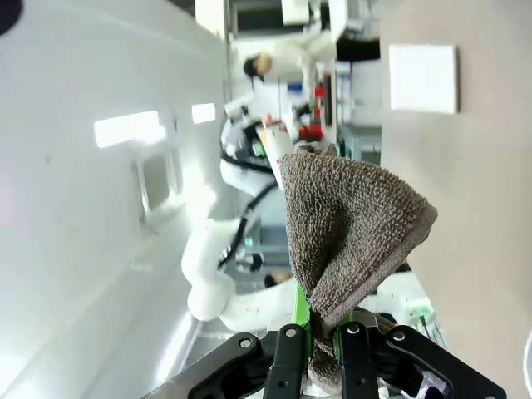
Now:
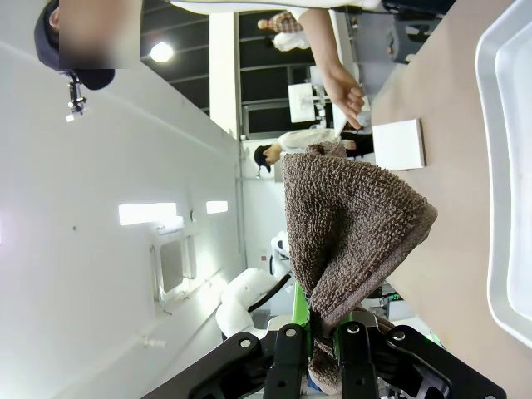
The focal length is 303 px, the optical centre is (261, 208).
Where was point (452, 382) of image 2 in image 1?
on the gripper
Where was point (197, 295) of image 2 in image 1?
[185, 210]
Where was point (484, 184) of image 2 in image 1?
out of view
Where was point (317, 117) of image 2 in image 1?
[311, 17]
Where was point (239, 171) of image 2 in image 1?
[227, 76]
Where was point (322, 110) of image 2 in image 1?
[317, 10]
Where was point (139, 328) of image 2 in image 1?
[125, 252]
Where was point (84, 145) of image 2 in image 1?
[50, 70]
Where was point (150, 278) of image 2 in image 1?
[134, 197]
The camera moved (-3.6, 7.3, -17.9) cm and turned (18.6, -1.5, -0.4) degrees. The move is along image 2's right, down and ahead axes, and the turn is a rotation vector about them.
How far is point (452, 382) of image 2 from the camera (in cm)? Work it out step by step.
Same point in image 1: it moves with the camera, so can't triangulate
Estimated depth ~ 6.8 cm
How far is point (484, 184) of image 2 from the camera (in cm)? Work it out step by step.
Same point in image 1: out of view, so can't triangulate
Estimated depth ~ 34.7 cm
